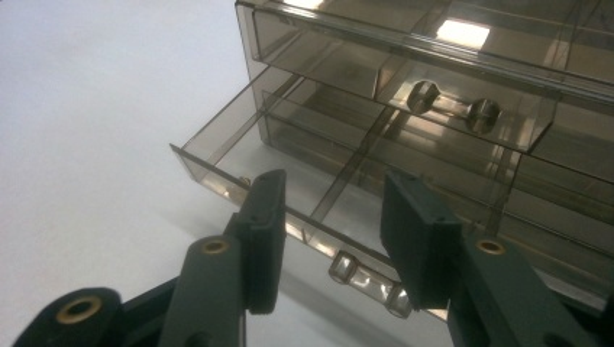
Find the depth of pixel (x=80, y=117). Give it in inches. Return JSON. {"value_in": 10.5}
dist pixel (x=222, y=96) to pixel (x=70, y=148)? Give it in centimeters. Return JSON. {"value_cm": 12.6}
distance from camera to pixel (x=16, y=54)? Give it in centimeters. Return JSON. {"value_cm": 33.4}
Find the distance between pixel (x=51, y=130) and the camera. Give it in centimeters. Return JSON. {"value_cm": 25.9}
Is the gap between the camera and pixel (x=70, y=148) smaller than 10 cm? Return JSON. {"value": false}
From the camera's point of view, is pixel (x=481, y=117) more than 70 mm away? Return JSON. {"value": true}
